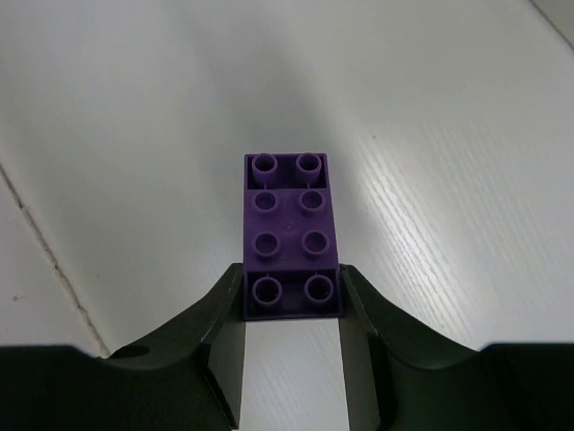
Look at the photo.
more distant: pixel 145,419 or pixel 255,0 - Pixel 255,0
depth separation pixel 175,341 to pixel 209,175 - 23.1 cm
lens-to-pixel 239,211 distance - 31.1 cm
